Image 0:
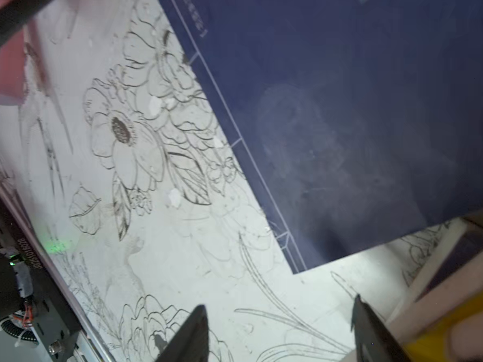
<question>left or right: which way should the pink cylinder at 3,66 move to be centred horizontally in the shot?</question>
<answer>right</answer>
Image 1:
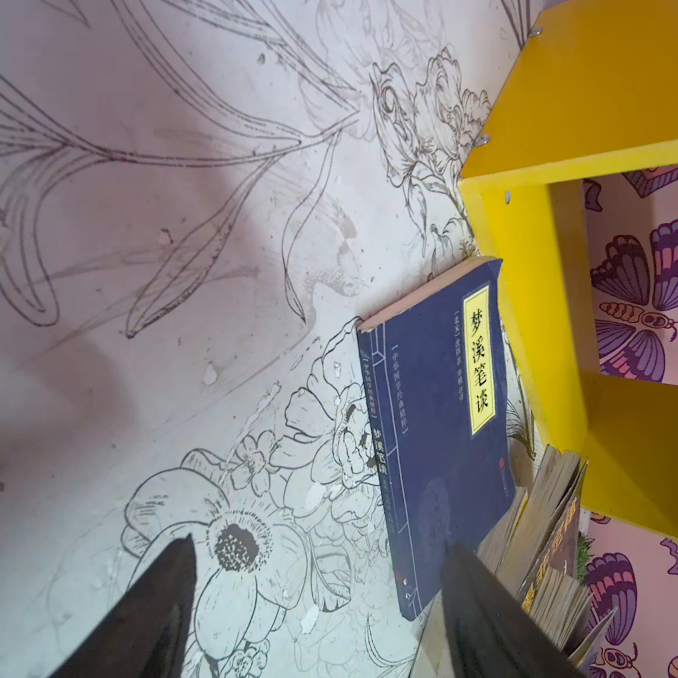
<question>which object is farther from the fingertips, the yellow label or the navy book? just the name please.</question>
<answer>the yellow label</answer>
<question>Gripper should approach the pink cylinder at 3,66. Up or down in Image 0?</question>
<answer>up</answer>
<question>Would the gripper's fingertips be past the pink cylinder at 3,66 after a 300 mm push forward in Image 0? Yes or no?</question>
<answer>yes</answer>
